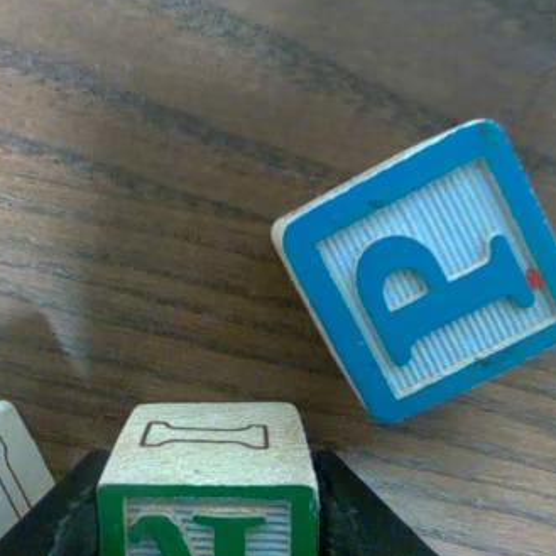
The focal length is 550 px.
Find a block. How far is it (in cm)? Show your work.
Position in the image: (425, 256)
Opposite edges: (320, 328), (544, 216)
Size in the image = sqrt((544 - 320)^2 + (328 - 216)^2) = 250 px
Physical size ≈ 3.0 cm
Depth = focal length * physical size / size in the image = 550 * 3.0 / 250 = 6.6 cm
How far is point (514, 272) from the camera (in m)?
0.067
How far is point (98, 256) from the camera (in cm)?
10.1
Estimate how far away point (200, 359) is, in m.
0.102
